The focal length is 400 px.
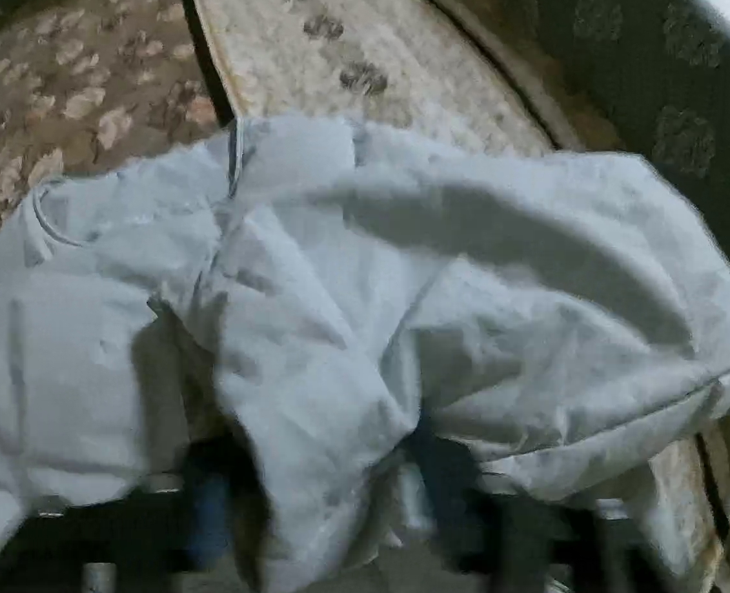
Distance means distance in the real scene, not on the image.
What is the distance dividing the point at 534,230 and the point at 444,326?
51 mm

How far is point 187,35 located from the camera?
0.319m

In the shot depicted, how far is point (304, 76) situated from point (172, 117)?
0.405 ft

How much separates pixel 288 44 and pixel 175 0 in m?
0.187

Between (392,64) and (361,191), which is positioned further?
(392,64)

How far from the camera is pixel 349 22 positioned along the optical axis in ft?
1.179

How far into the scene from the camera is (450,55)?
35.6cm

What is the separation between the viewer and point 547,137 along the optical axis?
0.333m

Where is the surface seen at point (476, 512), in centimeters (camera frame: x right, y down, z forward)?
(2.5, 4.6, 7.4)

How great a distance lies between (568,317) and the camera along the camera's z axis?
0.122 meters

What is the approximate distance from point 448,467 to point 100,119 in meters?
0.365

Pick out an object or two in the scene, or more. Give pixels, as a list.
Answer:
- large pale grey-white padded garment [327, 299]

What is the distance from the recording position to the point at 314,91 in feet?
1.032

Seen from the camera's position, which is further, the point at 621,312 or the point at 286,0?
the point at 286,0

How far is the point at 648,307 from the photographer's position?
0.119m

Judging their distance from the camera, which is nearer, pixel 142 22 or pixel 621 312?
pixel 621 312

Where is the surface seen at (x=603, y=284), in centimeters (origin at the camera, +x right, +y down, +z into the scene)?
(8.8, -0.5, 12.7)

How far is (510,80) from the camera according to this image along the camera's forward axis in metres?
0.352
